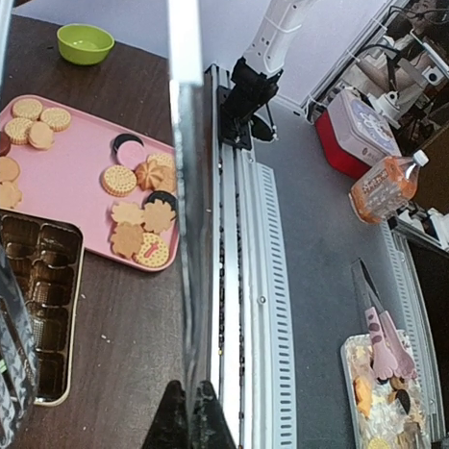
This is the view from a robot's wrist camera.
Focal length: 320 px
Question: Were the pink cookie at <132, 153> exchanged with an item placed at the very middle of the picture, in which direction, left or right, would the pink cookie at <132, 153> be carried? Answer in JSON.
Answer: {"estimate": "right"}

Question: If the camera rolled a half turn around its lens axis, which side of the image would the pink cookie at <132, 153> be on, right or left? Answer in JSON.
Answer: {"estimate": "right"}

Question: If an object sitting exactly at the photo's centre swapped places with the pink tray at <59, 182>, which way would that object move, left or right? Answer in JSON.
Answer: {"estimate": "left"}

